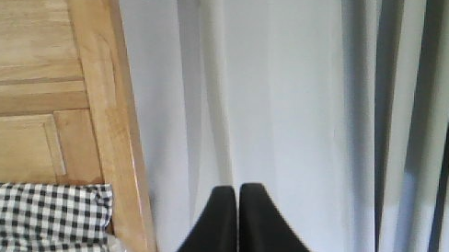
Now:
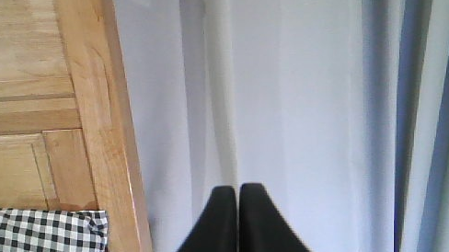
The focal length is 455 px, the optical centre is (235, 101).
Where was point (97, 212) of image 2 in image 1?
[102, 186]
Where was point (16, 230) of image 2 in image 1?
[29, 202]
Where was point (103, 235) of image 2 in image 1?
[108, 207]
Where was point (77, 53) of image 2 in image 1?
[86, 40]
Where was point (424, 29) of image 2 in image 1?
[399, 21]
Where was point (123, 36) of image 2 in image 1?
[125, 26]
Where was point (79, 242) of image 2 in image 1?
[87, 213]
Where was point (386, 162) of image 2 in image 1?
[367, 143]
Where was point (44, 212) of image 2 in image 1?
[54, 186]
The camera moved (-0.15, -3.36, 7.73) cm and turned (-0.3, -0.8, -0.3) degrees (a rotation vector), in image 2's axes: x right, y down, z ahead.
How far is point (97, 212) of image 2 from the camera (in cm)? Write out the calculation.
In image 1: (102, 186)
Lens distortion: small
Without the rotation = (102, 186) rotated by (0.3, 0.8, 0.3) degrees = (109, 183)
Parallax in y = 183 - 212 = -29 px
Pixels from centre = 183 - 101 = 82 px
Depth = (focal length * move down - pixels from centre * move ahead) / parallax = (455 * (-3.36) - 82 * 7.73) / (-29) = (-1528.8 - 633.86) / (-29) = -2162.66 / (-29) = 74.6 cm
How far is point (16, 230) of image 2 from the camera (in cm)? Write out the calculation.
In image 1: (29, 202)
Lens distortion: small
Without the rotation = (29, 202) rotated by (0.3, 0.8, 0.3) degrees = (36, 198)
Parallax in y = 198 - 230 = -32 px
Pixels from centre = 198 - 101 = 97 px
Depth = (focal length * move down - pixels from centre * move ahead) / parallax = (455 * (-3.36) - 97 * 7.73) / (-32) = (-1528.8 - 749.81) / (-32) = -2278.61 / (-32) = 71.2 cm
